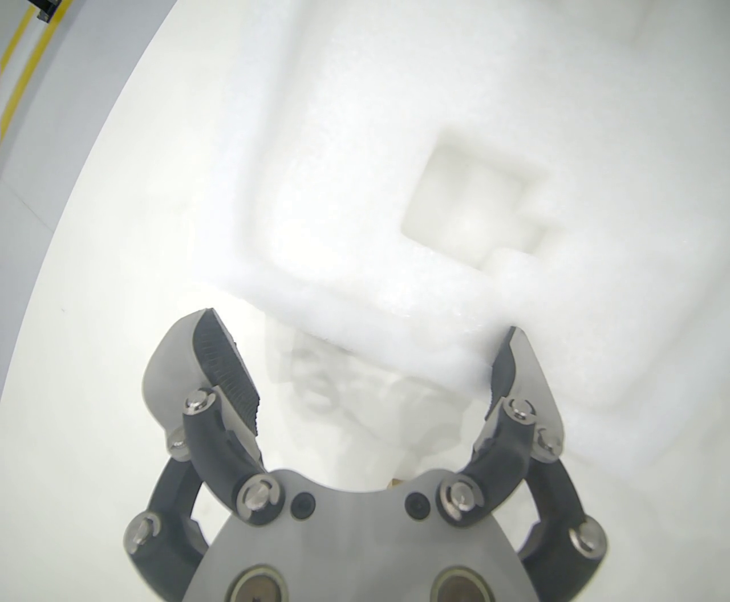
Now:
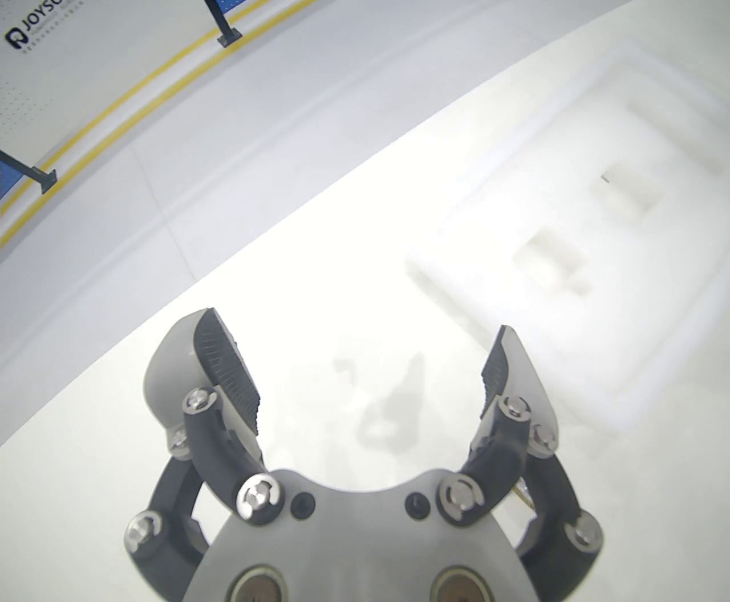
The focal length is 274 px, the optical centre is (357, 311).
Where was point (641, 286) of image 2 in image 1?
[574, 178]
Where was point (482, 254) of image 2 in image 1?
[299, 215]
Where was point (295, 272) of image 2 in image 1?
[84, 329]
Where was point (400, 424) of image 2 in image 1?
hidden
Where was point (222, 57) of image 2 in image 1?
[47, 31]
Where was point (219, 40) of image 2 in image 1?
[38, 15]
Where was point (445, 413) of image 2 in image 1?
[333, 456]
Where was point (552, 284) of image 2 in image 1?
[418, 230]
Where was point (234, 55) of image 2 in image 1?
[59, 23]
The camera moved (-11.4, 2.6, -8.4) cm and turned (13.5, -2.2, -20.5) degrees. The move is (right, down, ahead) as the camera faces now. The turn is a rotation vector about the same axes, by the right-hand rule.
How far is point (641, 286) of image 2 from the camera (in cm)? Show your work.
In image 1: (574, 178)
Lens distortion: too large to triangulate
Depth ≈ 19.8 cm
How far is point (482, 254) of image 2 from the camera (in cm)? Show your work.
In image 1: (299, 215)
Lens distortion: small
Corrected for the turn = (299, 215) rotated by (-13.5, 2.2, 20.5) degrees = (337, 271)
Shift in x = 337 − 482 = -145 px
Pixels from centre = 337 − 357 = -20 px
Depth = (focal length × move right − pixels from centre × move ahead) / shift = (274 × (-11.4) − (-20) × (-8.4)) / (-145) = (-3123.6 − 168) / (-145) = -3291.6 / (-145) = 22.7 cm
